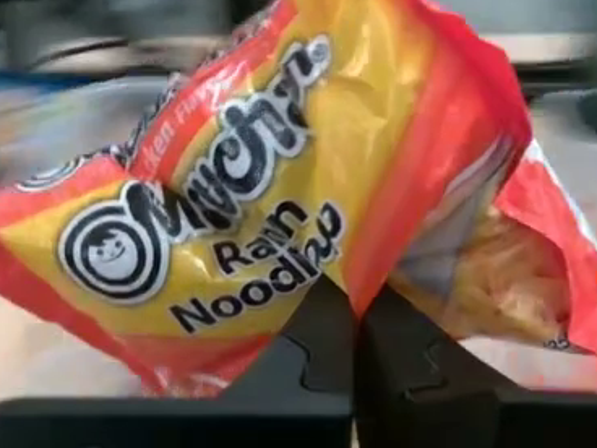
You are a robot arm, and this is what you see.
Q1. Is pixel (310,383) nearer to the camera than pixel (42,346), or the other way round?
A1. pixel (310,383)

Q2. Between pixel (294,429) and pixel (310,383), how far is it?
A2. 0.029 metres

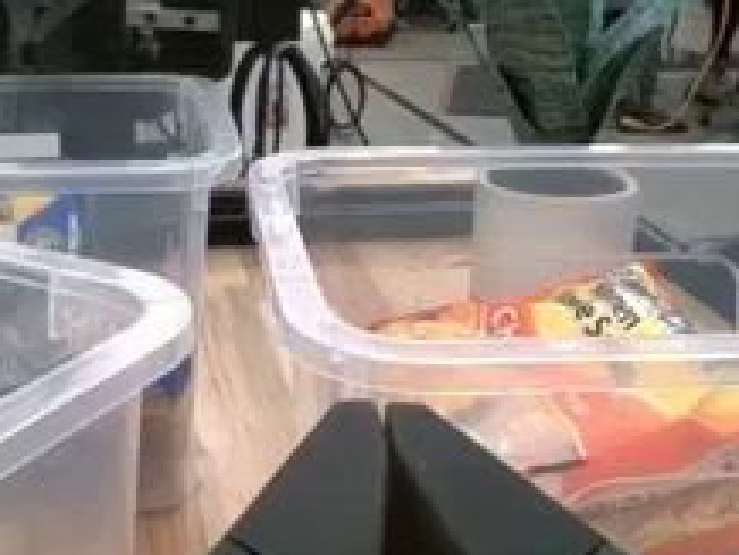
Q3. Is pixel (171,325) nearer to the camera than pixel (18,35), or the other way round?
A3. pixel (171,325)

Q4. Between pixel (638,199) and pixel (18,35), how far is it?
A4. 0.293 metres

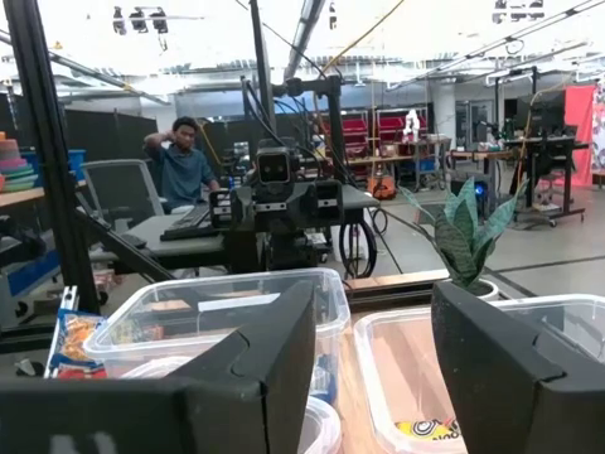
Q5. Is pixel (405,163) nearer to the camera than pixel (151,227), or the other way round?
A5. pixel (151,227)

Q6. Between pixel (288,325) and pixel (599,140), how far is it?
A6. 7.003 metres

